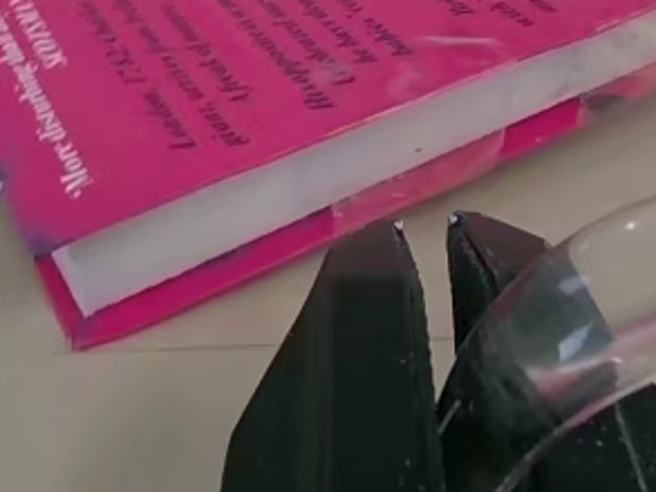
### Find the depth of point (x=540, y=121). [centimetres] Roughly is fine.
Looks like 20cm.

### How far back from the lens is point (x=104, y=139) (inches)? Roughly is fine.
It's roughly 6in from the lens.

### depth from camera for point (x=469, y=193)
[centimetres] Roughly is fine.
Depth: 21cm.

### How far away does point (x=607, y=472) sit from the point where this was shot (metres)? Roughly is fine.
The camera is 0.06m from point (x=607, y=472).

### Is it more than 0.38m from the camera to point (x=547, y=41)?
no

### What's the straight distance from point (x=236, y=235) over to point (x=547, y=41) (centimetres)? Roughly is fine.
Approximately 8cm.

